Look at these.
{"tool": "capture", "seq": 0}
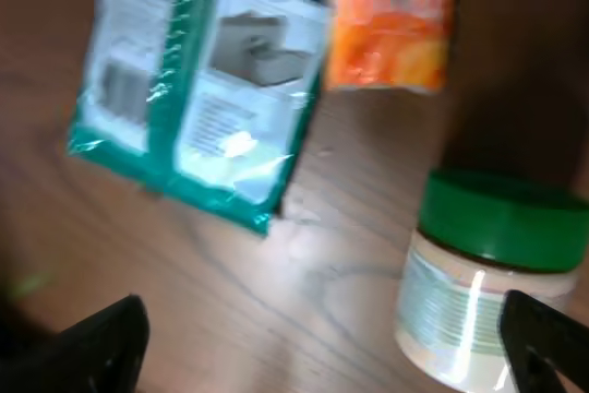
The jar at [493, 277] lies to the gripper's right.
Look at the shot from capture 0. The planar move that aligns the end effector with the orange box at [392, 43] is 3.0 cm to the right and 6.7 cm up.
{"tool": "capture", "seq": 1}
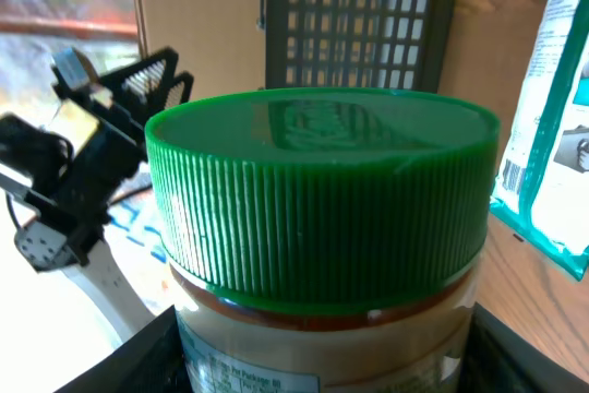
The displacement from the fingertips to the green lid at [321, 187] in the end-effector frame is 0.1 cm to the right, 5.2 cm up and 2.7 cm back.
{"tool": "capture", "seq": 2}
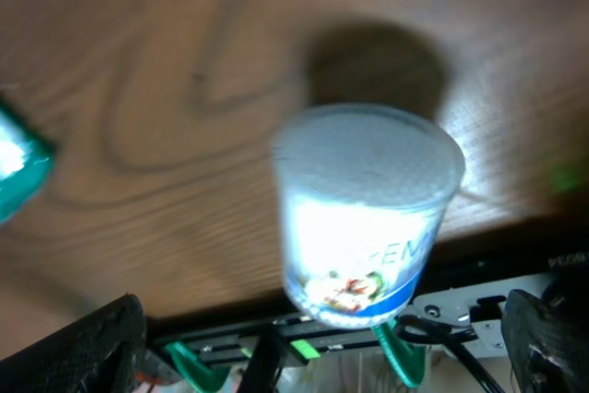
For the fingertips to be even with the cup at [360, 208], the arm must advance 4.0 cm.
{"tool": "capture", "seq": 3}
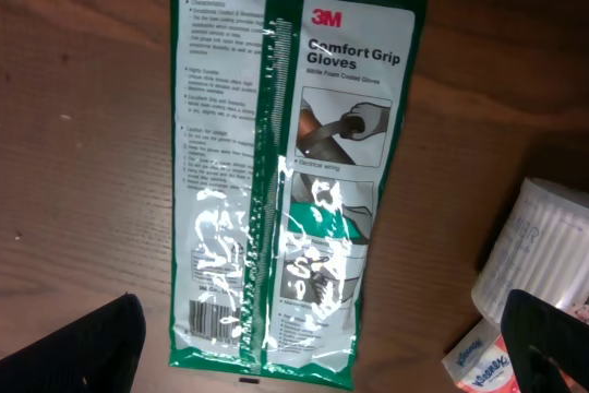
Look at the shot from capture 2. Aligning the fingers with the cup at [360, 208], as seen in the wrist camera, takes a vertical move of 1.5 cm up.
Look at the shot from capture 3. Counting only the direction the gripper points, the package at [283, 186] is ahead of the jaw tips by 12.2 cm.
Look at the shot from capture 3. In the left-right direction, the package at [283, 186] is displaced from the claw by 2.1 cm to the left.
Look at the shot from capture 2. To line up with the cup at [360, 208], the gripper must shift right.
